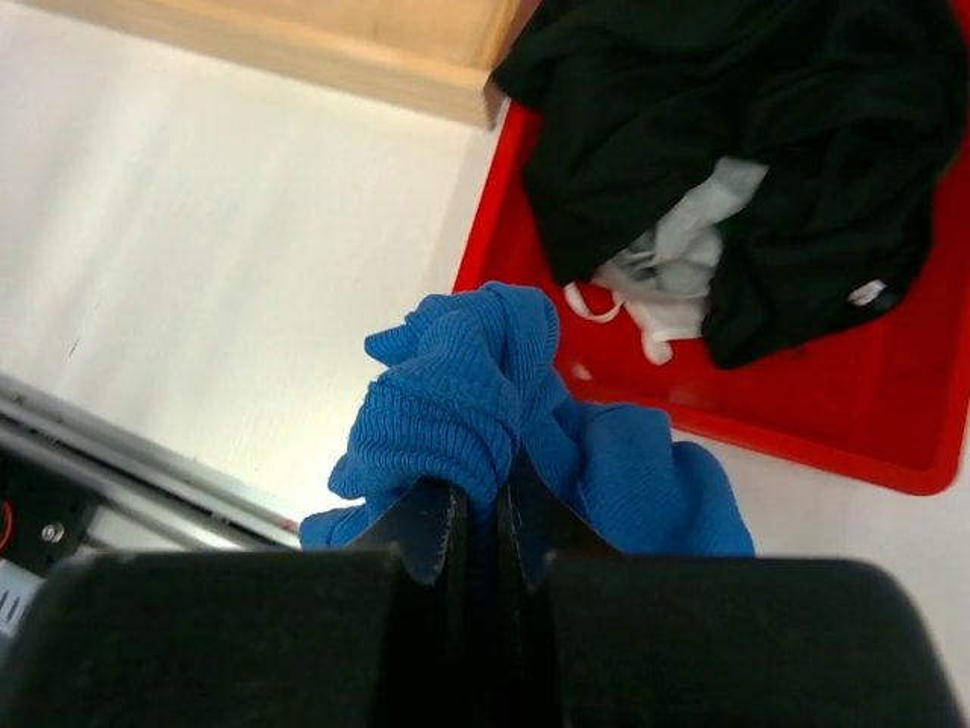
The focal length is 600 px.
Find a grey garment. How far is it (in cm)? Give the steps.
Pixel: (672, 261)
Edge pixels: (632, 299), (758, 186)
Size in the image = √((758 - 632)² + (299 - 186)²) = 169 px
True size ≈ 10.6 cm
Depth = focal length × true size / size in the image = 600 × 10.6 / 169 = 37.6 cm
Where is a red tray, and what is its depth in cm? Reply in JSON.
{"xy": [864, 402], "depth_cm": 37.9}
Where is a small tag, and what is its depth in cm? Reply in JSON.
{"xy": [867, 294], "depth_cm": 36.0}
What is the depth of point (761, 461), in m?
0.393
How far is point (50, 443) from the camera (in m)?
0.458
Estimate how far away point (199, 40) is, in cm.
48.0
